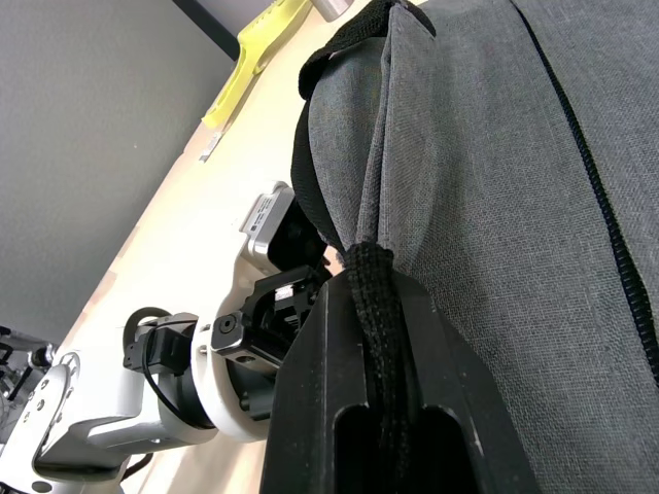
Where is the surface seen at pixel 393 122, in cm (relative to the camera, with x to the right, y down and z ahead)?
(1.9, -3.5, 11.3)

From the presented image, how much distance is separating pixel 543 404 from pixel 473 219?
0.051 metres

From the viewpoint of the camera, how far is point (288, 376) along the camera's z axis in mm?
62

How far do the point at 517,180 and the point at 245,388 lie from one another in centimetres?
12.3

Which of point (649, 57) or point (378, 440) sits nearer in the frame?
point (378, 440)

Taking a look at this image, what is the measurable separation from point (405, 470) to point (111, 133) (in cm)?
76.4

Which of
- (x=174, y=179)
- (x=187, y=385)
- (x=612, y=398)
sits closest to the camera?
(x=612, y=398)

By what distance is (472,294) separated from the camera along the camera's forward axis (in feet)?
0.346

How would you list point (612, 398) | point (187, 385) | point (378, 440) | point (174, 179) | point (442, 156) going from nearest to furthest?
point (378, 440) < point (612, 398) < point (442, 156) < point (187, 385) < point (174, 179)

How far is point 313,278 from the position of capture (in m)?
0.163

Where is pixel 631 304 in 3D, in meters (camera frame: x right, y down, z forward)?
(0.071, 0.013, 0.092)

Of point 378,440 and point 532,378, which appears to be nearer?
point 378,440

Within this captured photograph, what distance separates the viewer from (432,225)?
11.6 centimetres

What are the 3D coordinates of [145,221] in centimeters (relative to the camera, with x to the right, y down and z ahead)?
(-30.3, -4.2, 67.0)

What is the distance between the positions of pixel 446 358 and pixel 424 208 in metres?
0.061

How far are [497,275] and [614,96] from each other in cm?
7.8

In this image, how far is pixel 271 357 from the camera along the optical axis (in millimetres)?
142

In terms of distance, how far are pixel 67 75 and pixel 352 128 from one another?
27.85 inches

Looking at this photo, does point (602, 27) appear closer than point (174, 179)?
Yes

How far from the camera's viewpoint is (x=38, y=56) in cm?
61.3

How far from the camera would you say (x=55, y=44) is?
62.6cm

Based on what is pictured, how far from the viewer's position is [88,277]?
2.228 feet

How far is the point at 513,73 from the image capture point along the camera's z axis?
0.149m
